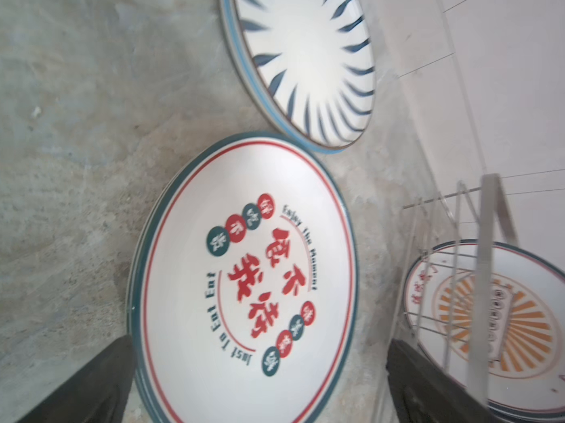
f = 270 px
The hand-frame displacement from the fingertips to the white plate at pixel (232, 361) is 1.7 centimeters left, 7.8 centimeters down and 5.0 centimeters forward.
